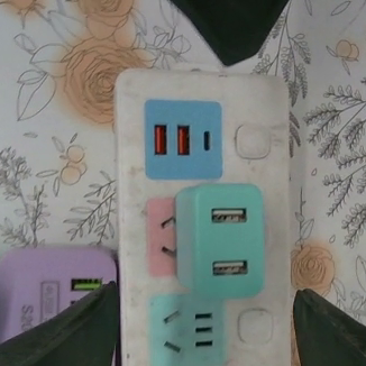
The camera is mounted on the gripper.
(1) how far from the teal USB plug @ (222,242) are the gripper tips right now
Give it in centimetres. Answer in a sentence.
Solution: Distance from the claw tips to the teal USB plug @ (222,242) is estimated at 2.0cm.
